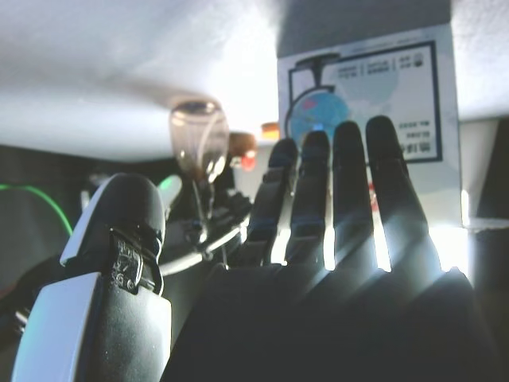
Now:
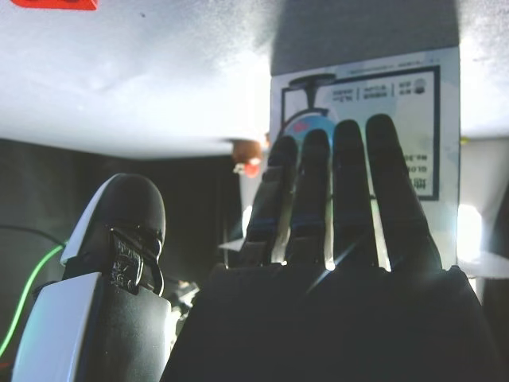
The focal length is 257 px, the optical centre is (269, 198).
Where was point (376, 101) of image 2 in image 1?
[379, 75]
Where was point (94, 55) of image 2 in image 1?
[106, 39]
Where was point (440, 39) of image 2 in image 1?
[433, 17]
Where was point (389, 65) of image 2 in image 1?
[389, 43]
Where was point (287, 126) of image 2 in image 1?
[296, 105]
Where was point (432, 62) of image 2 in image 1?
[427, 38]
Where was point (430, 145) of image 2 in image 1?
[431, 111]
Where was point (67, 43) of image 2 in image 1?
[82, 26]
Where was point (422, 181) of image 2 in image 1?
[426, 145]
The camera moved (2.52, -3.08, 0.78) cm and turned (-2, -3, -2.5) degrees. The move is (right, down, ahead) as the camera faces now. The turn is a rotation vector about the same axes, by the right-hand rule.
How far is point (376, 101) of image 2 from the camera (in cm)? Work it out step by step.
Match in image 1: (379, 75)
Lens distortion: small
Without the rotation = (379, 75) rotated by (2, 3, 2.5) degrees = (403, 66)
Disparity in y = 66 − 101 = -35 px
Pixels from centre = 66 − 198 = -132 px
Depth = (focal length × move down − pixels from centre × move ahead) ÷ disparity = (257 × (-3.08) − (-132) × 0.78) ÷ (-35) = (-791.56 − (-102.96)) ÷ (-35) = -688.6 ÷ (-35) = 19.7 cm
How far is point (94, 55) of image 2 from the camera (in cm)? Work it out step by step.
Match in image 1: (106, 39)
Lens distortion: small
Without the rotation = (106, 39) rotated by (2, 3, 2.5) degrees = (128, 25)
Disparity in x = 128 − 94 = 34 px
Pixels from centre = 128 − 269 = -141 px
Depth = (focal length × move right − pixels from centre × move ahead) ÷ disparity = (257 × 2.52 − (-141) × 0.78) ÷ 34 = (647.64 − (-109.98)) ÷ 34 = 757.62 ÷ 34 = 22.3 cm
